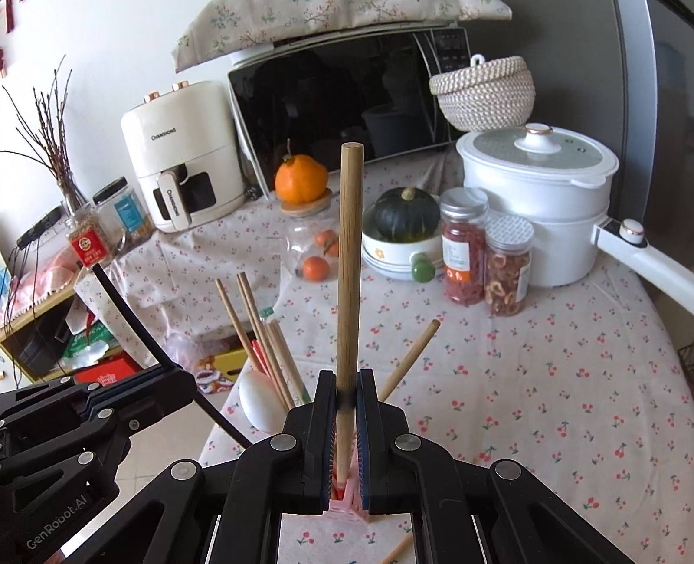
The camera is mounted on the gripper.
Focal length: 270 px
Can you tell how far the surface at column 261, row 336 is from the camera? Use inches. Reply in plain English. Answer: In this image, the depth of the surface at column 261, row 336 is roughly 8.3 inches.
Which is closer: the surface at column 249, row 470, the surface at column 578, row 111? Reply in plain English. Answer: Between the surface at column 249, row 470 and the surface at column 578, row 111, the one closer to the camera is the surface at column 249, row 470.
Roughly how far is the surface at column 438, row 141 from the surface at column 578, row 111 in the actual scene? Use inches. Reply in plain English. Answer: The Euclidean distance from the surface at column 438, row 141 to the surface at column 578, row 111 measures 12.5 inches.
Give me the depth of the surface at column 296, row 428. Use inches. Reply in plain English. Answer: The surface at column 296, row 428 lies at roughly 3.5 inches from the camera.
